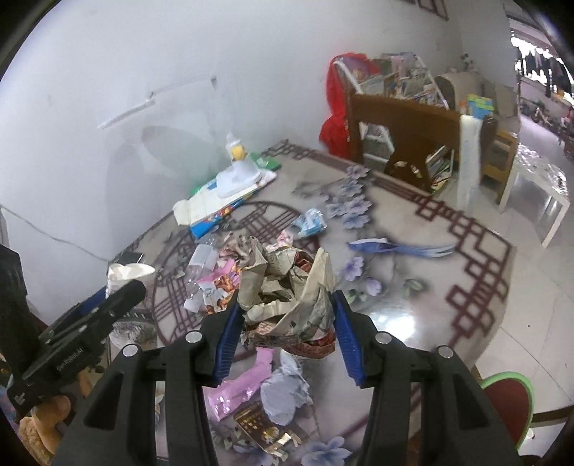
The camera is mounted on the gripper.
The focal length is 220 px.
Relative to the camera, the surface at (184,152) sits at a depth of 69 centimetres.
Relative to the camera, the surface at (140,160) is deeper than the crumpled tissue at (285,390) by 37 centimetres.
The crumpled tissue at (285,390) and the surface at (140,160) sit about 78 centimetres from each other.
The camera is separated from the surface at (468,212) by 35 centimetres.
